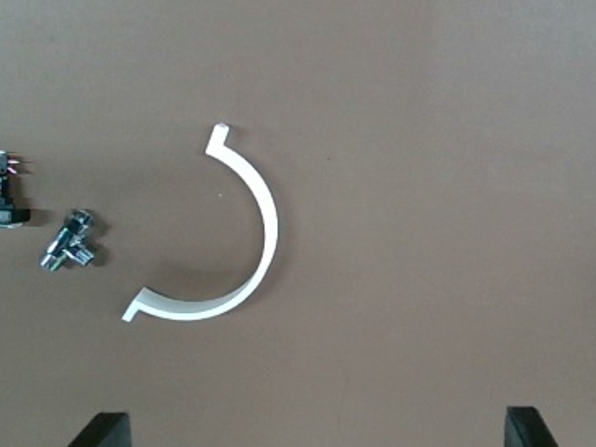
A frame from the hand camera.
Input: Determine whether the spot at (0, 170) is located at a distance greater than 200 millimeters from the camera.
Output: Yes
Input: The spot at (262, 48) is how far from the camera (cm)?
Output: 53 centimeters
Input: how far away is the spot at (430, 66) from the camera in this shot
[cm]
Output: 52 centimeters
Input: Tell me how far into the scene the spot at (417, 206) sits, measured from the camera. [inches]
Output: 22 inches
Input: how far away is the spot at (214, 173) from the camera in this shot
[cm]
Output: 56 centimeters
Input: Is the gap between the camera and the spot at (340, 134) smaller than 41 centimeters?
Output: No
